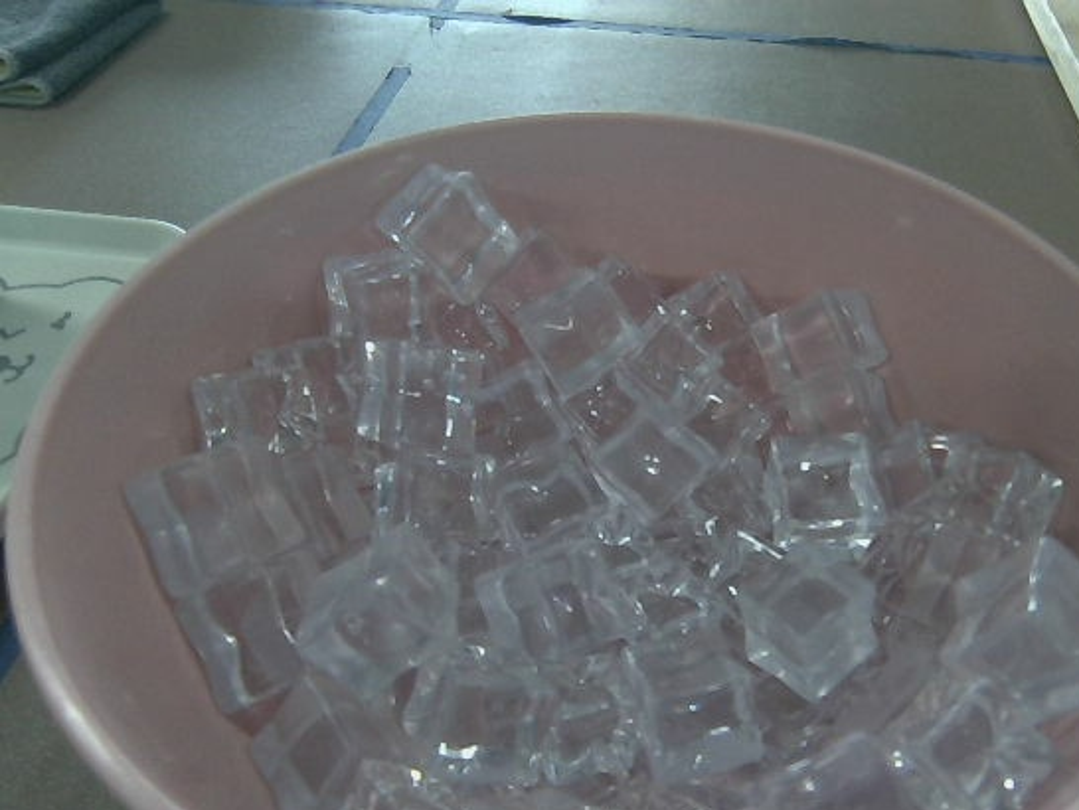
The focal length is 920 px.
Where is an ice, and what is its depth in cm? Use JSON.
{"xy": [441, 218], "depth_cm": 22.7}
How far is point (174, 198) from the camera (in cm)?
38.2
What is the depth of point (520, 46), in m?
0.49
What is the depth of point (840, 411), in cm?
22.6
